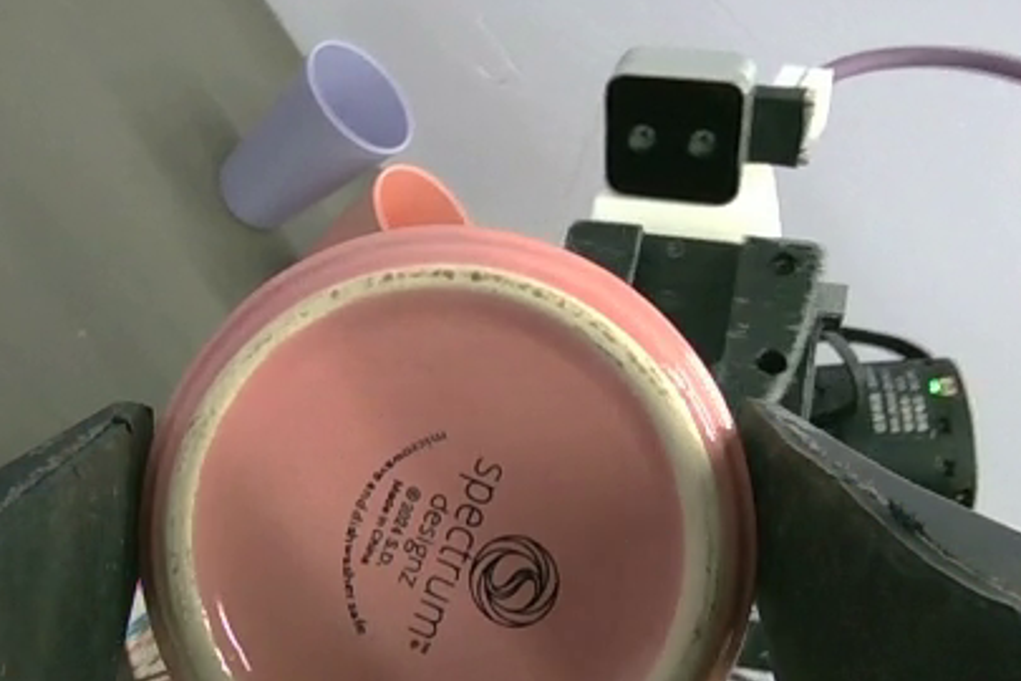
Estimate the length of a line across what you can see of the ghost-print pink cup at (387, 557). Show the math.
Actual size: about 8.3 cm
Edges: (155, 625), (739, 456)
Size in the image = sqrt((739 - 155)^2 + (625 - 456)^2) = 608 px
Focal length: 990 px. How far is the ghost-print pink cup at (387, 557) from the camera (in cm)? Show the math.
Distance from the camera = focal length * actual size / size in the image = 990 * 8.3 / 608 = 13.5 cm
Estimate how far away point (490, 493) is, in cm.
13.8
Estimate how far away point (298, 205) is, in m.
0.692
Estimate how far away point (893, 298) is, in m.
0.734
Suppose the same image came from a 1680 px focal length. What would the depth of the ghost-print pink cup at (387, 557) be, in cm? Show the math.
Distance from the camera = focal length * actual size / size in the image = 1680 * 8.3 / 608 = 22.9 cm
